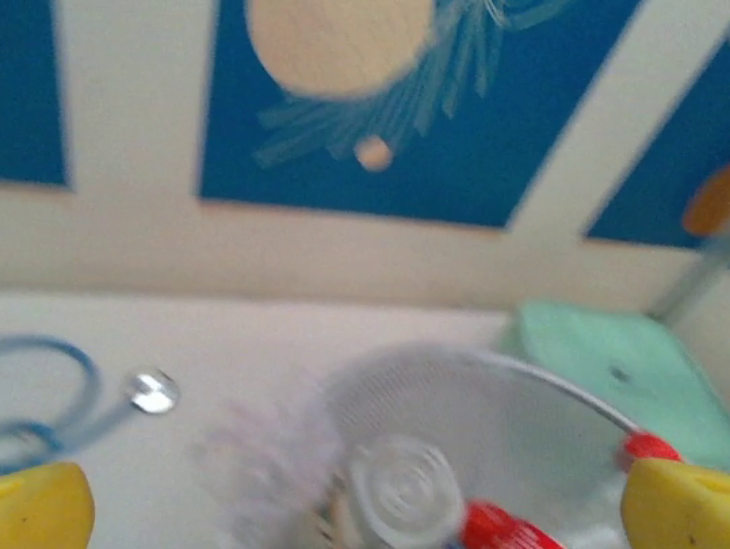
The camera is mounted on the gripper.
Input: Compared with the spot at (726,35), is the spot at (519,452) farther from the camera? Reply YES or NO.
Output: NO
Input: whats closer to the camera the spot at (683,491) or the spot at (530,476)
Output: spot at (683,491)
Input: How far from the spot at (519,452) is the spot at (226,260)? Measure in inches. Digits only.
Output: 17.2
